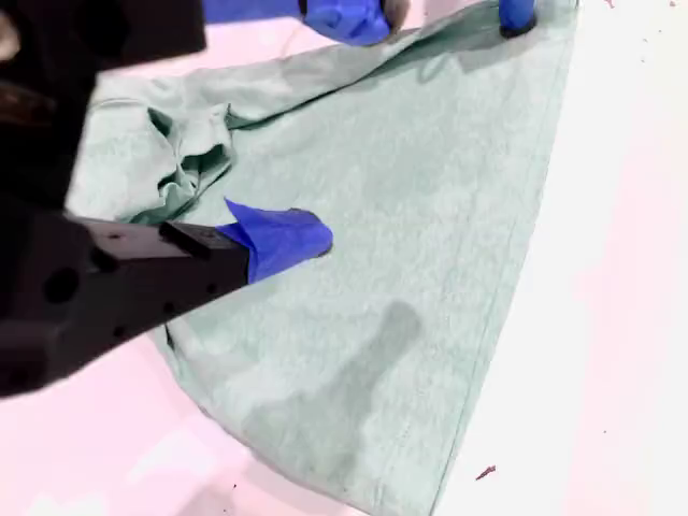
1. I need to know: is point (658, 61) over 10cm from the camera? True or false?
True.
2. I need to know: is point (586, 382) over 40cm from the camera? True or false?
False.
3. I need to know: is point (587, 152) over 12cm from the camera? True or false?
True.
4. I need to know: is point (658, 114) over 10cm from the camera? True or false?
True.
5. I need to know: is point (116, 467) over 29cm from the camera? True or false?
False.
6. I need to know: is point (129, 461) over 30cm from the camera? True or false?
False.
